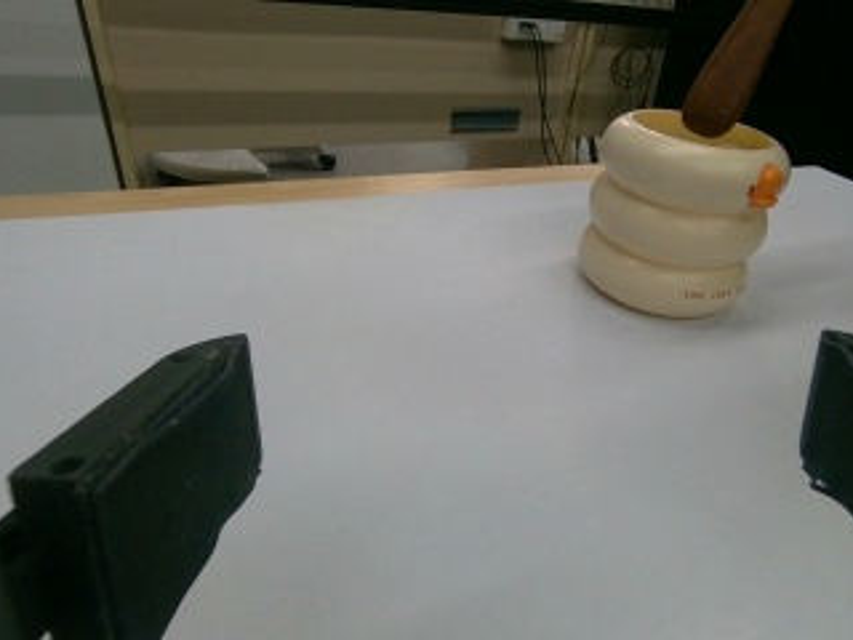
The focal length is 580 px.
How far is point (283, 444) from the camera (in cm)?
22.5
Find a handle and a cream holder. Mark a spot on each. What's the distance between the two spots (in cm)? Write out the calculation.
Handle: pixel (721, 89), depth ≈ 29.6 cm
Cream holder: pixel (686, 188), depth ≈ 28.9 cm
Gap across the image ≈ 5.7 cm
Depth gap = 29.6 − 28.9 = 0.7 cm
Total distance = √(gap across the image² + depth gap²) = √(5.7² + 0.7²) = 5.7 cm
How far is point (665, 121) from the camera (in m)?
0.34
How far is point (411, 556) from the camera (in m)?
0.19
